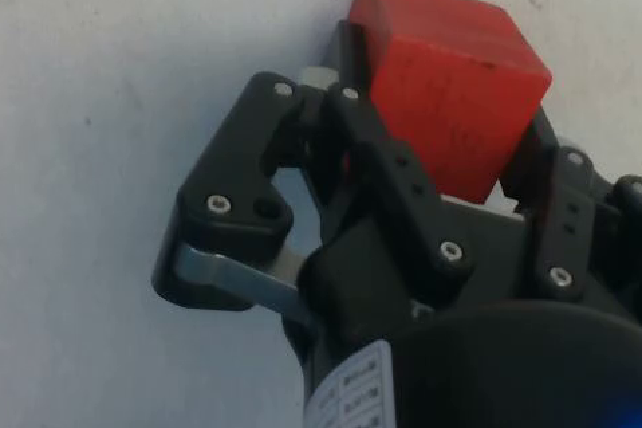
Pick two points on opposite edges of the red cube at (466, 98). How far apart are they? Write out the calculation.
Physical size: about 4.9 cm
Edges: (366, 48), (525, 128)
Apparent size = sqrt((525 - 366)^2 + (128 - 48)^2) = 178 px
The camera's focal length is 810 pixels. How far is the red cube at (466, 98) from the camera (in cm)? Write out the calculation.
Distance from the camera = focal length * physical size / apparent size = 810 * 4.9 / 178 = 22.3 cm
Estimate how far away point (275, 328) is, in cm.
33.6
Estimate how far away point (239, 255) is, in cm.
15.3
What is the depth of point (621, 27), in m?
0.279
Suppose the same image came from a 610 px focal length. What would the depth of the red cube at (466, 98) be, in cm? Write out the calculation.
Distance from the camera = focal length * physical size / apparent size = 610 * 4.9 / 178 = 16.8 cm
